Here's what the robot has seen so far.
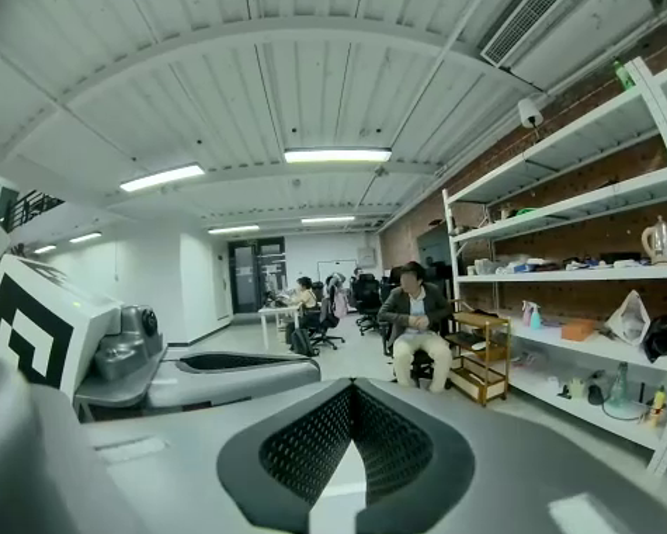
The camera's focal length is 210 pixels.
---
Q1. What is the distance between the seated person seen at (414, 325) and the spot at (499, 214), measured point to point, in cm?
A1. 161 centimeters

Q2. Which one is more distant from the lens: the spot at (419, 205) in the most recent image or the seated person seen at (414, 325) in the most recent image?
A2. the spot at (419, 205) in the most recent image

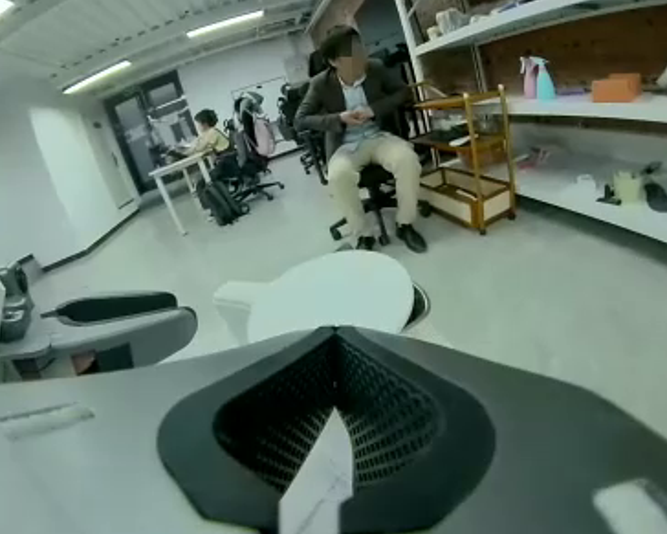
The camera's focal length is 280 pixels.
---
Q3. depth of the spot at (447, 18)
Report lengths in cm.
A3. 103 centimeters

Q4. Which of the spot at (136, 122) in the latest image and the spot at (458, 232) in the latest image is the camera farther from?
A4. the spot at (136, 122) in the latest image

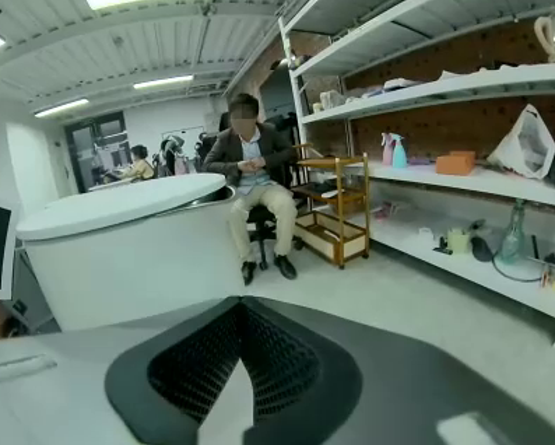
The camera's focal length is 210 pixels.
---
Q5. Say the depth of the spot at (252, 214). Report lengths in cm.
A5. 139 centimeters

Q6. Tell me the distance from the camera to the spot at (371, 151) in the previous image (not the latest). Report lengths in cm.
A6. 135 centimeters

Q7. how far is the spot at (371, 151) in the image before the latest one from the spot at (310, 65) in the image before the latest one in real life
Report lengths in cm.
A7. 74 centimeters

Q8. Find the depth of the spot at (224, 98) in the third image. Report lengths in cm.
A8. 437 centimeters

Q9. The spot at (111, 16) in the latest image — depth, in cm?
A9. 125 centimeters

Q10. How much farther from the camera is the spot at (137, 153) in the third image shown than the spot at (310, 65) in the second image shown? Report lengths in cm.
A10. 100 centimeters

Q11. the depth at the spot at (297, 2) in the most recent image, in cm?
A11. 166 centimeters

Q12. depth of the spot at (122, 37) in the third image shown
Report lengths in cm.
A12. 176 centimeters

